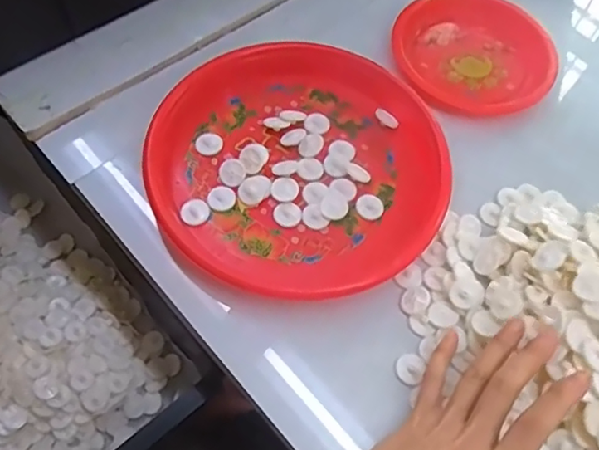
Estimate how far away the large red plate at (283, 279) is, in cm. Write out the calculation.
Endpoints: (141, 167), (451, 167)
Real span ~ 25.1 cm
Span in pixels = 451 - 141 = 310 px
Focal length ~ 560 px
Distance = focal length * real span / span in pixels = 560 * 25.1 / 310 = 45.3 cm
